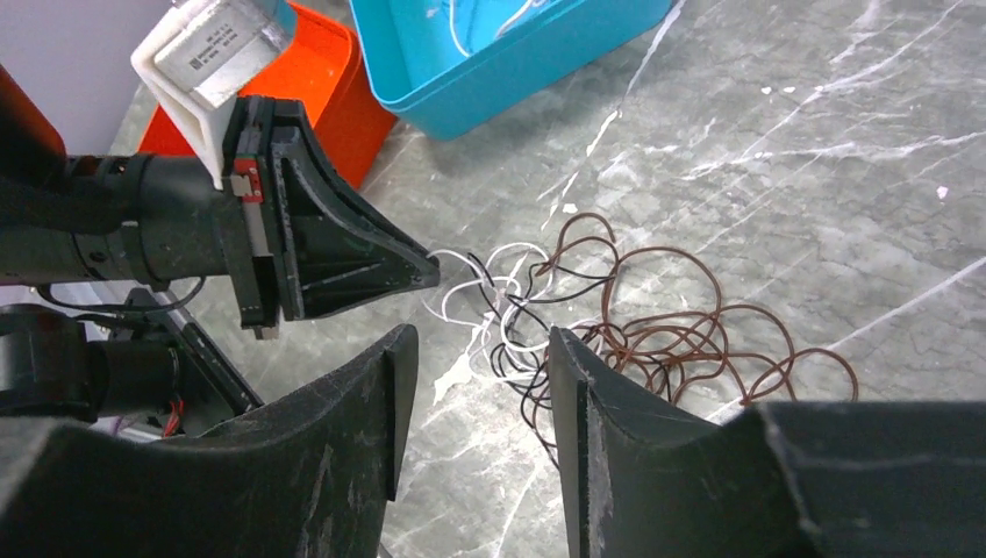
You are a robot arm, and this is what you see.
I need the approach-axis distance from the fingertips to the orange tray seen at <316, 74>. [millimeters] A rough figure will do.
Roughly 314mm.

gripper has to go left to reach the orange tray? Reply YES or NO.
YES.

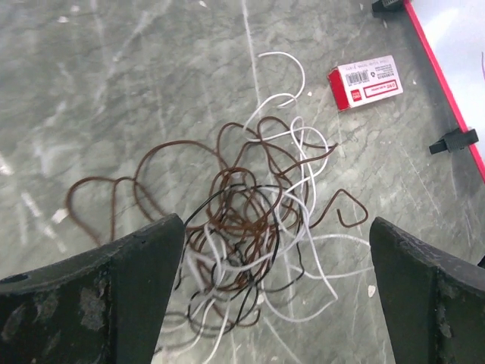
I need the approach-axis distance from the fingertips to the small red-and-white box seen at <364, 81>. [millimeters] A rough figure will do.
Roughly 174mm.

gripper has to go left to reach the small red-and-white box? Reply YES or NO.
NO.

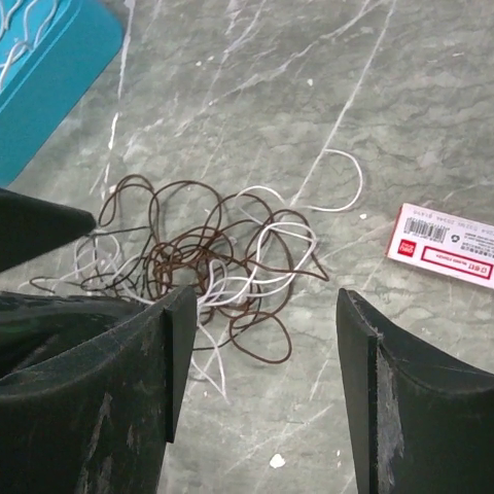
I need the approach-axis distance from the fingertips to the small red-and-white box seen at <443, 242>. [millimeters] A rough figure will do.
Roughly 101mm.

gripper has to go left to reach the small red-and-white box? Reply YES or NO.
NO.

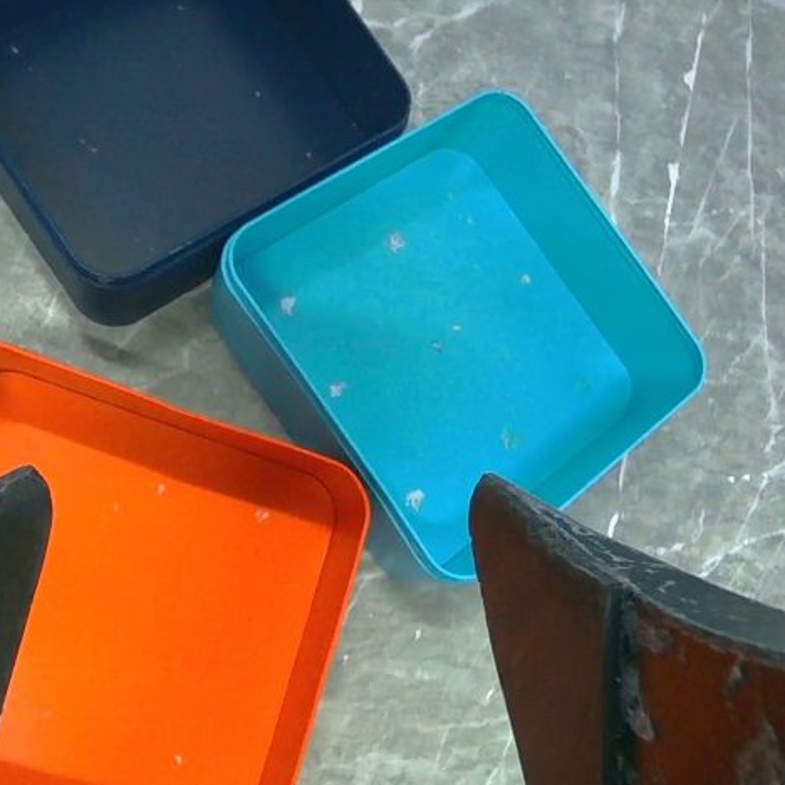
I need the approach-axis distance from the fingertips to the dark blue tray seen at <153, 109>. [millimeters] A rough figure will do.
Roughly 274mm.

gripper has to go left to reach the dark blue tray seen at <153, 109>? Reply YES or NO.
YES.

